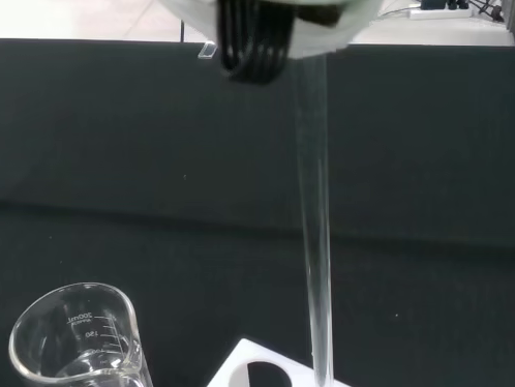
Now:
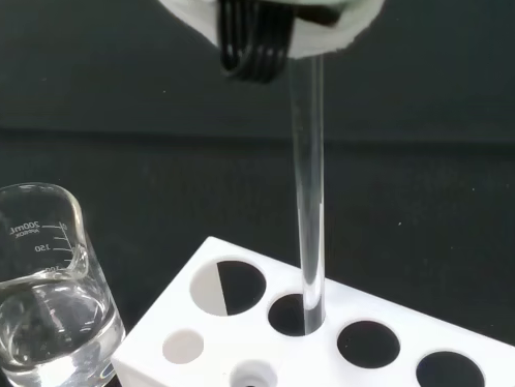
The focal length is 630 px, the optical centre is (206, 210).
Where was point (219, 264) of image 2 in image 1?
[249, 364]
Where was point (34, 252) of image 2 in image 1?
[85, 338]
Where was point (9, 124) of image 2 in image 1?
[44, 201]
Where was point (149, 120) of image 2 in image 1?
[171, 203]
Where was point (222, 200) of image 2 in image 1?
[240, 284]
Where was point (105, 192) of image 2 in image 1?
[135, 272]
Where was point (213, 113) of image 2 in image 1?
[229, 199]
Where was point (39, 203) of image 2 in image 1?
[94, 299]
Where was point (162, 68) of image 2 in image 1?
[182, 152]
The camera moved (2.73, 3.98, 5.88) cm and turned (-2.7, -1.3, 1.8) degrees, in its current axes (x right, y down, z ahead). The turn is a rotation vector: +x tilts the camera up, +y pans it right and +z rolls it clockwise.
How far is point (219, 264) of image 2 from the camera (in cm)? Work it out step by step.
In image 1: (249, 364)
Lens distortion: small
Corrected for the turn = (249, 364) rotated by (2.7, 1.3, -1.8) degrees = (267, 332)
Parallax in y = 332 - 264 = 68 px
Pixels from centre = 332 - 210 = 122 px
Depth = (focal length × move down - pixels from centre × move ahead) / parallax = (630 × 3.98 - 122 × 5.88) / 68 = (2507.4 - 717.36) / 68 = 1790.04 / 68 = 26.3 cm
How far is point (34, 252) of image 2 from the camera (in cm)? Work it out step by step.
In image 1: (85, 338)
Lens distortion: small
Corrected for the turn = (85, 338) rotated by (2.7, 1.3, -1.8) degrees = (104, 310)
Parallax in x = 104 - 34 = 70 px
Pixels from centre = 104 - 206 = -102 px
Depth = (focal length × move right - pixels from centre × move ahead) / parallax = (630 × 2.73 - (-102) × 5.88) / 70 = (1719.9 - (-599.76)) / 70 = 2319.66 / 70 = 33.1 cm
